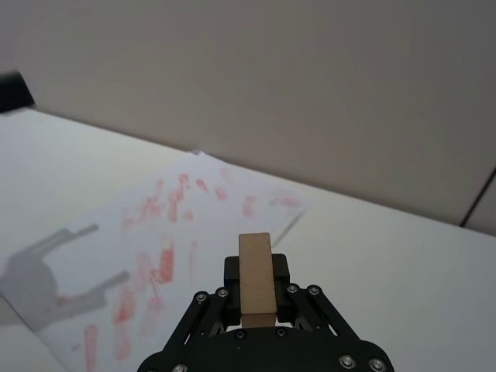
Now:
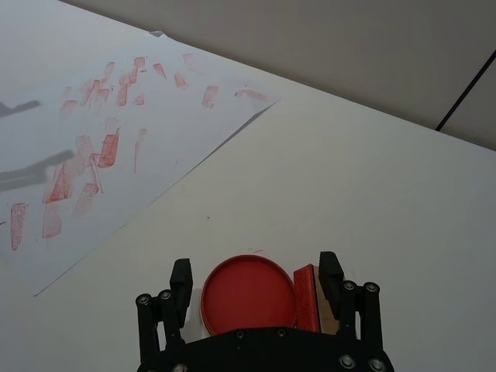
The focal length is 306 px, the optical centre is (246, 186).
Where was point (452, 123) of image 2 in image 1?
[474, 219]
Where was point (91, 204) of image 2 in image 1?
[156, 322]
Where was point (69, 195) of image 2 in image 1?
[135, 313]
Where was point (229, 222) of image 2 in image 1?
hidden
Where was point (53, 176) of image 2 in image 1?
[118, 296]
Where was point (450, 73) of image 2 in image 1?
[463, 177]
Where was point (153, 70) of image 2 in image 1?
[197, 186]
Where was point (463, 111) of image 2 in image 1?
[482, 209]
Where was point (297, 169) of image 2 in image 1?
[338, 273]
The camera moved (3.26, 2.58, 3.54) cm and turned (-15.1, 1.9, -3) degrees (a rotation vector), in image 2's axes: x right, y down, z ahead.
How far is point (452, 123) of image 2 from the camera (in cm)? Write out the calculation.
Same point in image 1: (474, 219)
Lens distortion: small
Corrected for the turn = (474, 219) rotated by (15.1, -1.9, 3) degrees = (459, 150)
Parallax in y = 150 - 123 = 27 px
Pixels from centre = 150 - 186 = -36 px
Depth = (focal length * move down - pixels from centre * move ahead) / parallax = (306 * 2.58 - (-36) * 3.54) / 27 = (789.48 - (-127.44)) / 27 = 916.92 / 27 = 34.0 cm
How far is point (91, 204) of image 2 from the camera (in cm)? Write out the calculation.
Same point in image 1: (156, 322)
Lens distortion: small
Corrected for the turn = (156, 322) rotated by (15.1, -1.9, 3) degrees = (147, 230)
Parallax in x = 147 - 91 = 56 px
Pixels from centre = 147 - 246 = -99 px
Depth = (focal length * move right - pixels from centre * move ahead) / parallax = (306 * 3.26 - (-99) * 3.54) / 56 = (997.56 - (-350.46)) / 56 = 1348.02 / 56 = 24.1 cm
